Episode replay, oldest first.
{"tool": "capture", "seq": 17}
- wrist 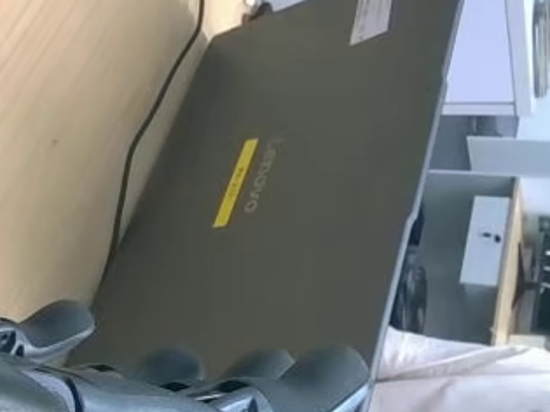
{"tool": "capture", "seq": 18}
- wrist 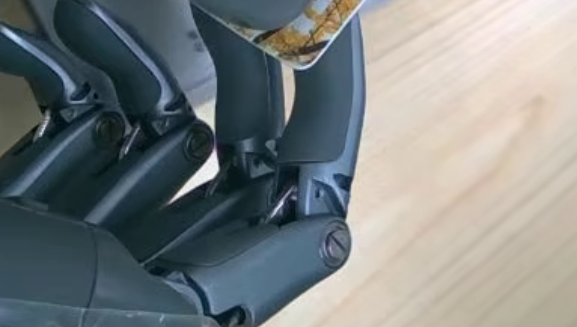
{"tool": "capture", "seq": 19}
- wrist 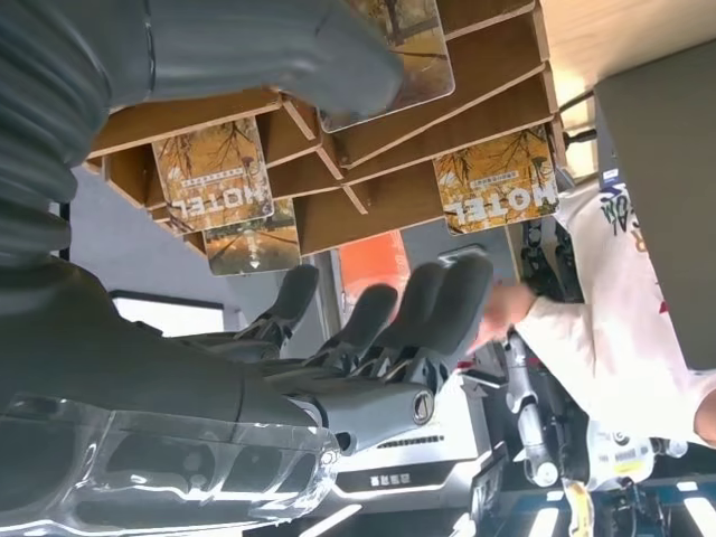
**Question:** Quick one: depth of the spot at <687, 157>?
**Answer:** 31.6 centimetres

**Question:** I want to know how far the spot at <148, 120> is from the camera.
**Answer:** 21.1 centimetres

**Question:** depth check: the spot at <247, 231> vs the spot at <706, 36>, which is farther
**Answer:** the spot at <706, 36>

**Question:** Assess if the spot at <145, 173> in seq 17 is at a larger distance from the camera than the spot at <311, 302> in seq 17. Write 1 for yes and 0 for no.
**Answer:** 1

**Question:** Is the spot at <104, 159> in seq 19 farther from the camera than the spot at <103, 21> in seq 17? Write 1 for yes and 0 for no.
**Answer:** 0

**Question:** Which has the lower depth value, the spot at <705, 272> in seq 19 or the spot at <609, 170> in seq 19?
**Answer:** the spot at <705, 272> in seq 19

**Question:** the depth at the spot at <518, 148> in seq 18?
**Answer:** 26.8 centimetres

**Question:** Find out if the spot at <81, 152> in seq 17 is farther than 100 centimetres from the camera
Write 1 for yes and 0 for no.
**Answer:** 0

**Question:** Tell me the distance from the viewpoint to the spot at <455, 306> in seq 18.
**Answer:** 26.2 centimetres

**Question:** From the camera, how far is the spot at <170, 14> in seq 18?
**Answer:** 18.8 centimetres

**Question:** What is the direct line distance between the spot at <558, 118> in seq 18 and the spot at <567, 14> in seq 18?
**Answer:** 4.5 centimetres

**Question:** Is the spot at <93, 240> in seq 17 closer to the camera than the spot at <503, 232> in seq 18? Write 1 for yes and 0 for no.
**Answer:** 0

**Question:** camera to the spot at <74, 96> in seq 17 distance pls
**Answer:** 51.6 centimetres

